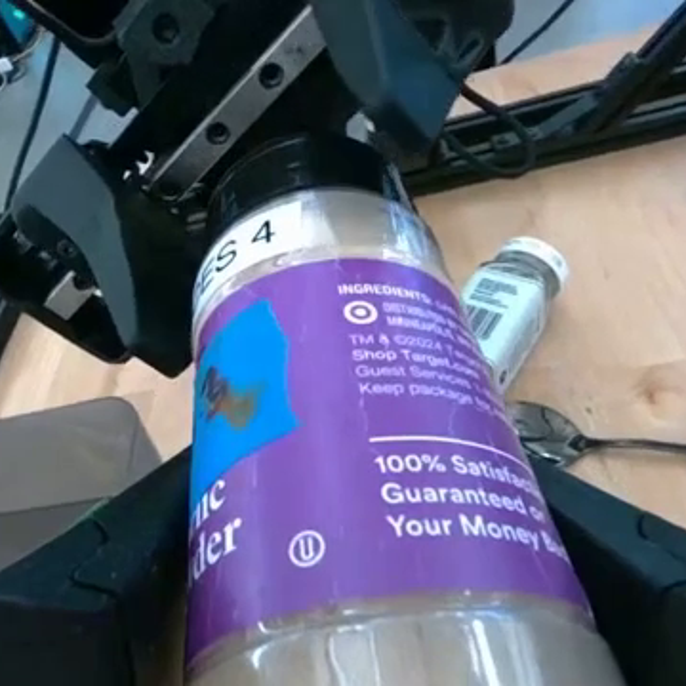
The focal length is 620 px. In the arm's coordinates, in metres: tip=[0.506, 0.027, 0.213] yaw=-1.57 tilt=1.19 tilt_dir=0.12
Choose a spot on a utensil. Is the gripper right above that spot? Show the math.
Utensil: at (553, 439)
Where the gripper would land: (338, 456)
Offset right in the image ~ 0.077 m
Offset up in the image ~ 0.134 m
Image right, in the arm's axes = (cos(yaw), sin(yaw)) = (cos(-1.57), sin(-1.57)) = (0.001, -1.000)
Image up, in the arm's axes = (-sin(yaw), cos(yaw)) = (1.000, 0.001)
Move = offset right * image right + offset up * image up = 0.077 * (0.001, -1.000) + 0.134 * (1.000, 0.001) = (0.134, -0.077) m
New position = tip + move = (0.506, 0.027) + (0.134, -0.077) = (0.640, -0.050) m
Length of the move = sqrt(0.134**2 + (-0.077)**2) = 0.155 m
Lined up (within 0.02 m)? 0.155 >= 0.02, so no
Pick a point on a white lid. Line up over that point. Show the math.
White lid: at (524, 244)
Where the gripper would land: (338, 456)
Offset right in the image ~ 0.094 m
Offset up in the image ~ 0.242 m
Image right, in the arm's axes = (cos(yaw), sin(yaw)) = (cos(-1.57), sin(-1.57)) = (0.001, -1.000)
Image up, in the arm's axes = (-sin(yaw), cos(yaw)) = (1.000, 0.001)
Move = offset right * image right + offset up * image up = 0.094 * (0.001, -1.000) + 0.242 * (1.000, 0.001) = (0.242, -0.094) m
New position = tip + move = (0.506, 0.027) + (0.242, -0.094) = (0.748, -0.067) m
Length of the move = sqrt(0.242**2 + (-0.094)**2) = 0.260 m
Lined up already (within 0.02 m)? 0.260 >= 0.02, so no
